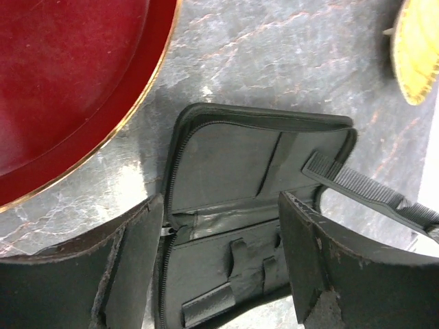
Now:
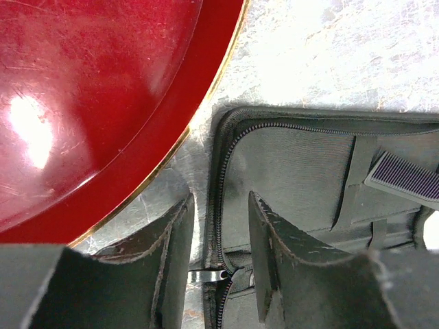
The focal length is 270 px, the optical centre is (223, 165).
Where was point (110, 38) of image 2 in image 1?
[80, 36]
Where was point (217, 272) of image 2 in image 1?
[165, 229]
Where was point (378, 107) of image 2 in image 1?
[275, 100]
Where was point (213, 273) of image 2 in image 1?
[162, 230]
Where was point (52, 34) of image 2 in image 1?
[38, 29]
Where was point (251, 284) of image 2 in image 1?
[191, 238]
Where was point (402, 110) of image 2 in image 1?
[293, 105]
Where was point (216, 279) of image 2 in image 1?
[164, 234]
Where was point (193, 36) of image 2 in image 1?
[140, 39]
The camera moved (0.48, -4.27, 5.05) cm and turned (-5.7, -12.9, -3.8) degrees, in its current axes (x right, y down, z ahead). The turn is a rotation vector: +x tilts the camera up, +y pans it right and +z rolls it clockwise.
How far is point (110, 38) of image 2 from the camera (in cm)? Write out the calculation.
Match in image 1: (80, 36)
Lens distortion: small
Without the rotation = (80, 36) rotated by (5.7, 12.9, 3.8) degrees = (154, 7)
Disparity in x = 154 - 110 = 44 px
Pixels from centre = 154 - 223 = -69 px
Depth = (focal length · move right - pixels from centre · move ahead) / disparity = (270 · 0.48 - (-69) · 5.05) / 44 = (129.6 - (-348.45)) / 44 = 478.05 / 44 = 10.9 cm
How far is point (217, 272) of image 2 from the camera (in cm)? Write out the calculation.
Match in image 1: (165, 229)
Lens distortion: small
Without the rotation = (165, 229) rotated by (5.7, 12.9, 3.8) degrees = (224, 198)
Disparity in y = 198 - 272 = -74 px
Pixels from centre = 198 - 165 = 33 px
Depth = (focal length · move down - pixels from centre · move ahead) / disparity = (270 · (-4.27) - 33 · 5.05) / (-74) = (-1152.9 - 166.65) / (-74) = -1319.55 / (-74) = 17.8 cm
